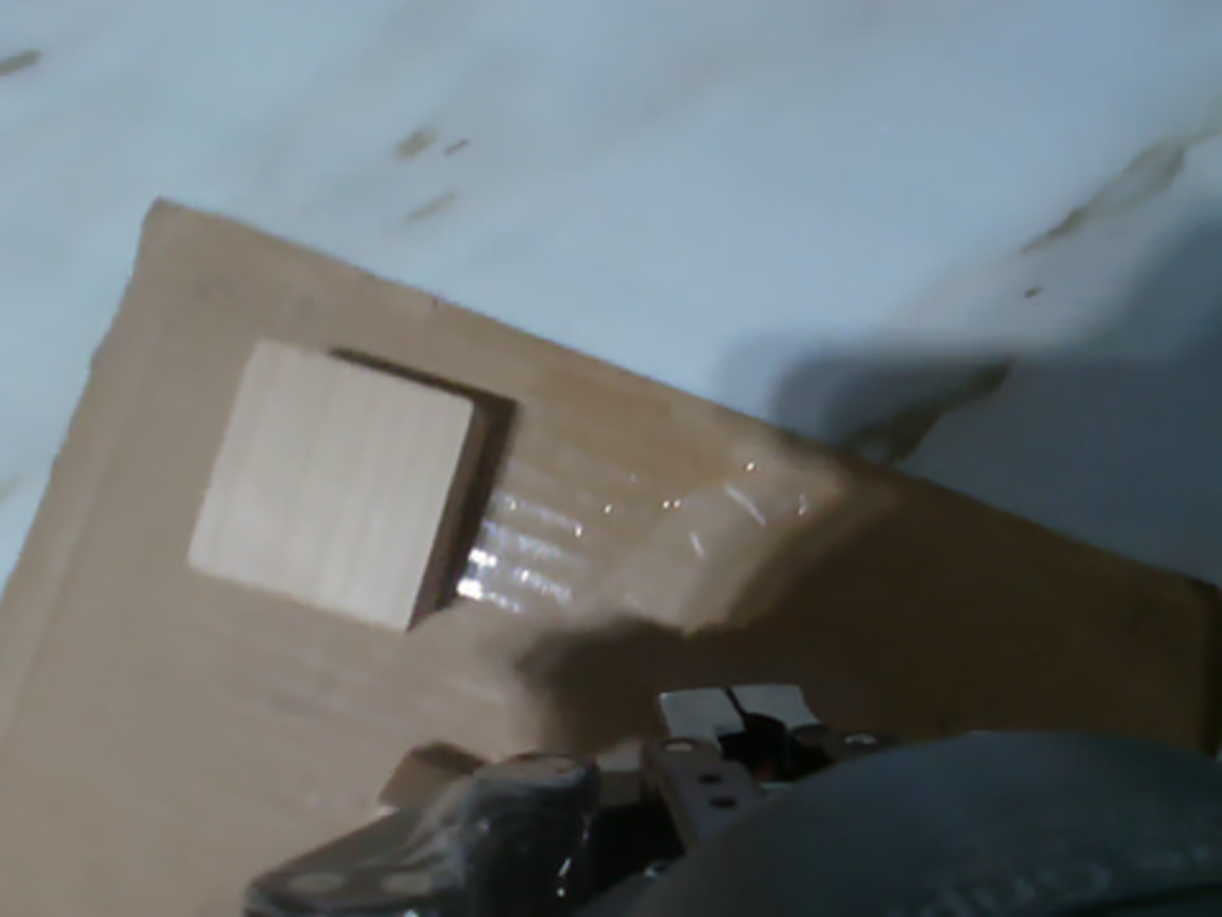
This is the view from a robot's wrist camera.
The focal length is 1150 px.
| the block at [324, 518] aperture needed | 5.1 cm. |
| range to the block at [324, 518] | 23.7 cm. |
